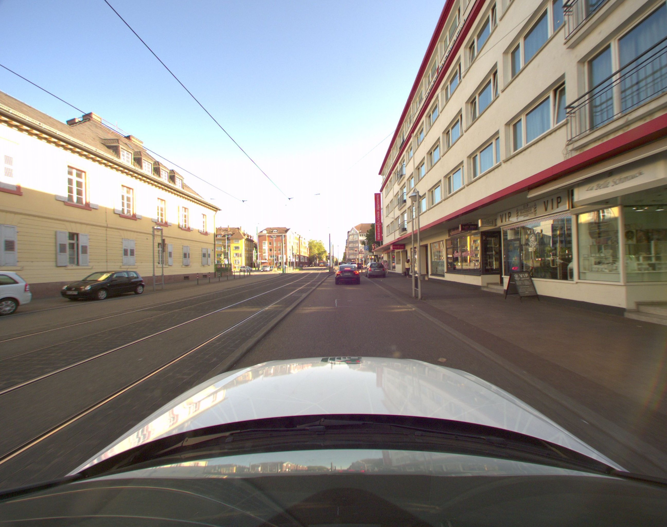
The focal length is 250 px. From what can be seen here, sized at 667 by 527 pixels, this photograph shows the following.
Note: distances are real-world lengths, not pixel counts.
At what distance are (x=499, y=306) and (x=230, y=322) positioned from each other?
791cm

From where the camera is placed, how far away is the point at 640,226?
694 centimetres

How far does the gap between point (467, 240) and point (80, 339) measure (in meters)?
16.6

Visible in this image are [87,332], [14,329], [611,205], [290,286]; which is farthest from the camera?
[290,286]

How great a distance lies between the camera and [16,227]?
1259 centimetres

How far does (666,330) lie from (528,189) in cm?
414

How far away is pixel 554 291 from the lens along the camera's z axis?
25.6 feet

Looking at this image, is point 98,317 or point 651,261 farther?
point 98,317

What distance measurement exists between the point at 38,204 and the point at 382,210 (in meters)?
35.7

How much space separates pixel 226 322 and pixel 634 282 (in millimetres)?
9904

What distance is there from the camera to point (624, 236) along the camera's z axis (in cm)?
683

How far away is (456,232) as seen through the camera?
46.4ft

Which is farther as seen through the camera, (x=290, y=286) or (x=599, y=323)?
(x=290, y=286)

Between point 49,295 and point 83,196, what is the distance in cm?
644

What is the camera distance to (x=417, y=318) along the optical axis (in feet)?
22.5

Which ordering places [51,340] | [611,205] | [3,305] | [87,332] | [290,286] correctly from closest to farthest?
1. [51,340]
2. [87,332]
3. [611,205]
4. [3,305]
5. [290,286]

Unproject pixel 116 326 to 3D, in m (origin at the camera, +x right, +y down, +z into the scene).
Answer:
(-5.58, 1.59, 6.28)

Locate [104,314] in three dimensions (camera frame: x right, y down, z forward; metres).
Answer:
(-7.69, 1.70, 8.21)

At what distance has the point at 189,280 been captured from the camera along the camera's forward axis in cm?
2651

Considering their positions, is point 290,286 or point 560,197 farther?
point 290,286

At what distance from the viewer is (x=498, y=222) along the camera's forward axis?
1043 centimetres

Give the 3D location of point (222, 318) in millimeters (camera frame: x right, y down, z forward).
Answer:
(-3141, 1516, 6790)

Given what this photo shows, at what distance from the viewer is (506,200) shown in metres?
8.28
